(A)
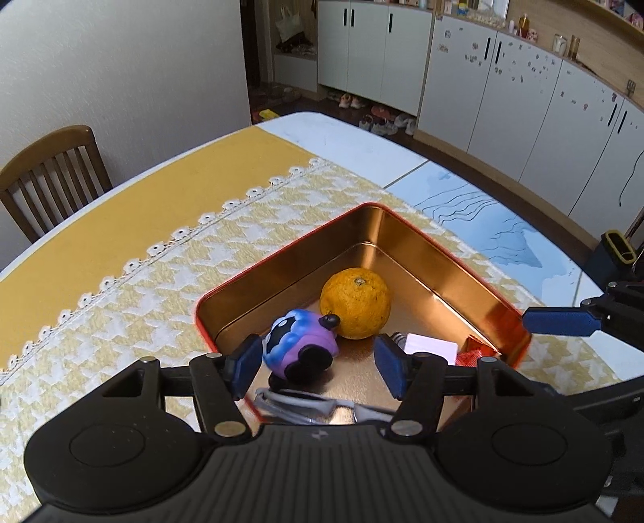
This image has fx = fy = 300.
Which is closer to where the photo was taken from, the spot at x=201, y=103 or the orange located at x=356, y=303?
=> orange located at x=356, y=303
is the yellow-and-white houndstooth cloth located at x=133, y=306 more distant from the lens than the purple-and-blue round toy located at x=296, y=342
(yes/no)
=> Yes
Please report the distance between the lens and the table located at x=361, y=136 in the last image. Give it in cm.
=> 47.7
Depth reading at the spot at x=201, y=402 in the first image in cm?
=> 7.0
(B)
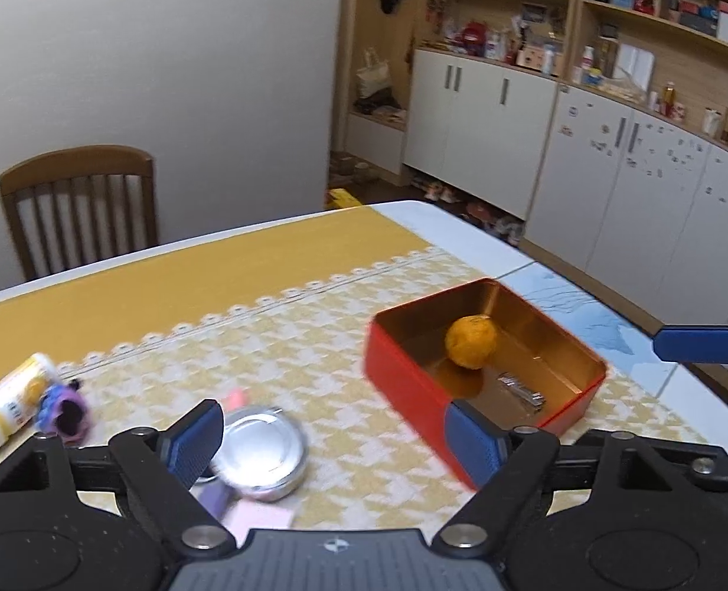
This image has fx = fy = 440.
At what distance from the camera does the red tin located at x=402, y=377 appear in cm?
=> 37.8
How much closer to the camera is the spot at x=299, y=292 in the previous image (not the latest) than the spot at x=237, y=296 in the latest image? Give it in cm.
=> 25.4
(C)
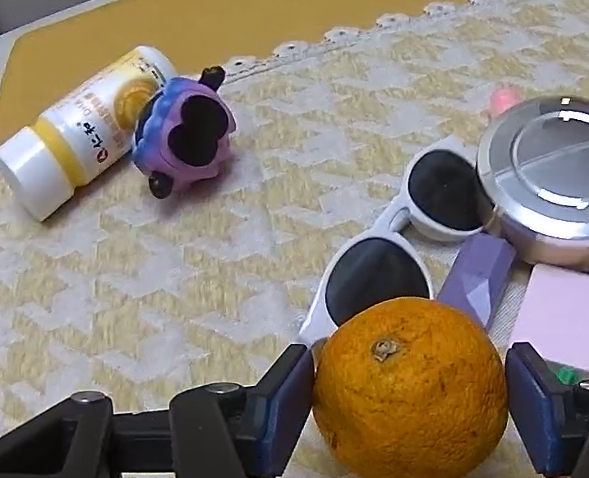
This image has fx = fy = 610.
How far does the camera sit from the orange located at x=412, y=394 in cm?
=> 13.6
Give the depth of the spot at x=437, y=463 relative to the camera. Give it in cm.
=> 13.7
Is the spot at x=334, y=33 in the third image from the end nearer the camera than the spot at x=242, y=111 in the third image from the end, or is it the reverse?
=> spot at x=242, y=111 in the third image from the end
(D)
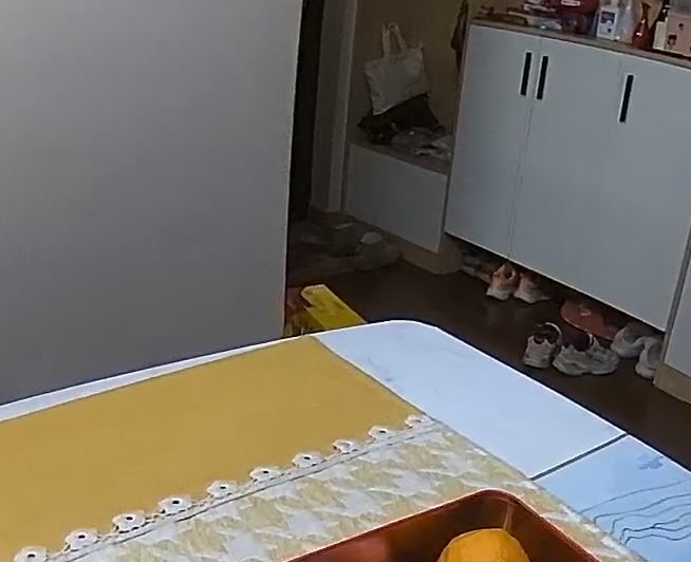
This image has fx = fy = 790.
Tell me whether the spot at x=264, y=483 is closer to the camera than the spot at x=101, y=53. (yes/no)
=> Yes
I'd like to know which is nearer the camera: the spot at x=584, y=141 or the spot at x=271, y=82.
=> spot at x=271, y=82
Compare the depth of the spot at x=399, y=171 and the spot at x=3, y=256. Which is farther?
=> spot at x=399, y=171
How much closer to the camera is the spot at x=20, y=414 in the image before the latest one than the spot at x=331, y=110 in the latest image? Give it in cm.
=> 309.6
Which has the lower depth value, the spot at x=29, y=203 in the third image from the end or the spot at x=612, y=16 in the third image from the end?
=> spot at x=29, y=203 in the third image from the end
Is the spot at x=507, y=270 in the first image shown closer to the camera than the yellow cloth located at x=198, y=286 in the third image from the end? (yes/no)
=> Yes
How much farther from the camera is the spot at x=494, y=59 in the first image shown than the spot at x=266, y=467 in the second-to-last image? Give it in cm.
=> 108.7
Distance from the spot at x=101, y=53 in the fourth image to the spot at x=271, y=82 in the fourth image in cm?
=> 33.6
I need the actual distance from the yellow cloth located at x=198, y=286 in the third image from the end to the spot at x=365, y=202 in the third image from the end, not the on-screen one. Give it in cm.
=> 229.6
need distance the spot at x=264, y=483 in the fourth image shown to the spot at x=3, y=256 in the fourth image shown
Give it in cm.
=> 88.3
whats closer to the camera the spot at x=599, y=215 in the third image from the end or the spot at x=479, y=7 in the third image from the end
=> spot at x=599, y=215 in the third image from the end
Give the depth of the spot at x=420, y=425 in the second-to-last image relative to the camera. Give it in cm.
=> 13.5
